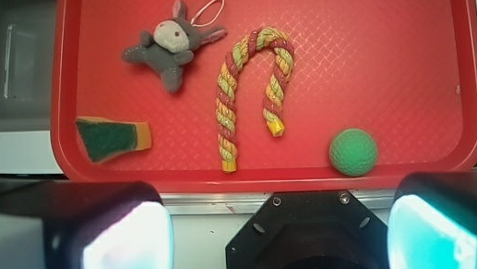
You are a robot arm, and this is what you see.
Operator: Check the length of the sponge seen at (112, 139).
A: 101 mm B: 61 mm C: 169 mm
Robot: B
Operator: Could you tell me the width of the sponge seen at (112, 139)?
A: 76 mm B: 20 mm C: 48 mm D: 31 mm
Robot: D
